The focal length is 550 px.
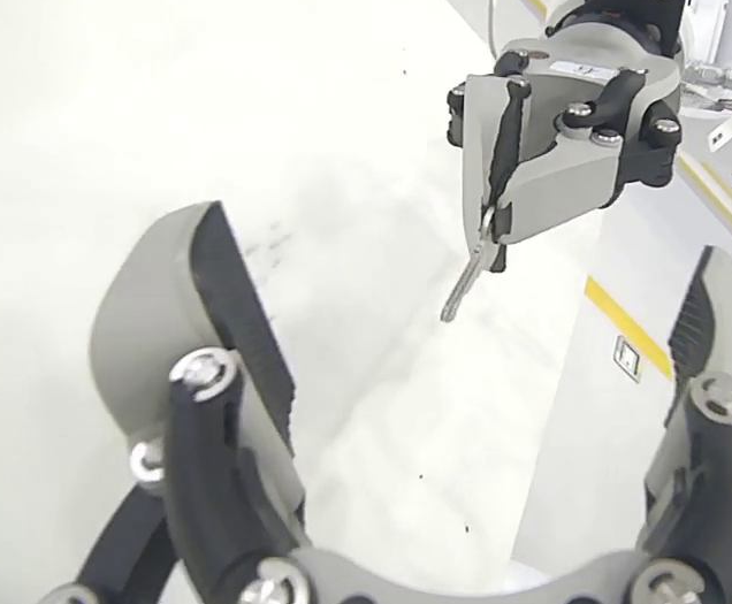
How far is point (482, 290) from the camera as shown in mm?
412

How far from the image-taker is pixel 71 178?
0.917 feet

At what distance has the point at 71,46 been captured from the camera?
30.8 cm

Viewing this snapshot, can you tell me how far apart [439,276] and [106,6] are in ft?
0.858

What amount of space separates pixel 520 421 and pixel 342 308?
6.01 inches

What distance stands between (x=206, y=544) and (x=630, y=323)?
2.168 meters

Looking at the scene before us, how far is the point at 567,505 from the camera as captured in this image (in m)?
1.454

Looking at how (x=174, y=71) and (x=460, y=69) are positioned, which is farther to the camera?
(x=460, y=69)

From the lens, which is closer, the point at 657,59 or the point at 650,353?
the point at 657,59

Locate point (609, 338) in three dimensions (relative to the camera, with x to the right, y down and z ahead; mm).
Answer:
(861, 139, 1864)

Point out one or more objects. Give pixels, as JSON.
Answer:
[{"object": "key", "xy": [473, 268]}]

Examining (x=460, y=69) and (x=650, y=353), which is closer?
(x=460, y=69)

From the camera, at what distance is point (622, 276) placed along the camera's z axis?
2.095m

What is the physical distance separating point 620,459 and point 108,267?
171.9 cm

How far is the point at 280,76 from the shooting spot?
0.387 meters

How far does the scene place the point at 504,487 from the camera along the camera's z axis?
34.8 centimetres

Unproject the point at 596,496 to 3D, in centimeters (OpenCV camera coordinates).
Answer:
(64.9, 55.8, 151.7)

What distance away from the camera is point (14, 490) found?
0.222m
